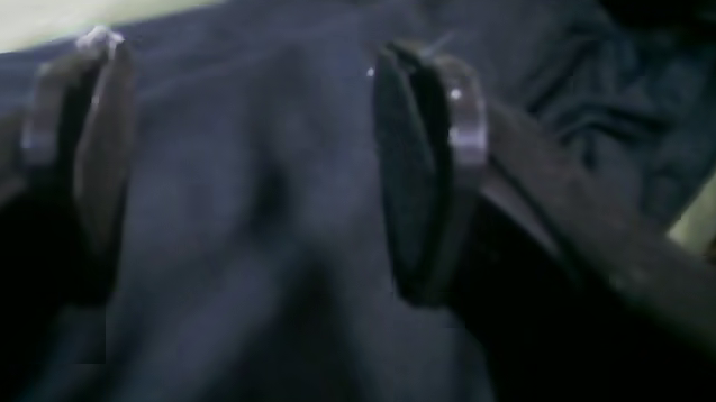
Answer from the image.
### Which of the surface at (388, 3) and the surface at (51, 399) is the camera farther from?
That would be the surface at (388, 3).

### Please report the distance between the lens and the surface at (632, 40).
Close to 32.3cm.

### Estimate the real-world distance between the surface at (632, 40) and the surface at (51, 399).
About 30.4cm apart.

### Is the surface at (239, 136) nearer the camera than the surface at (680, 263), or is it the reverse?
That would be the surface at (680, 263).

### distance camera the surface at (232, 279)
It's 19.3cm away.

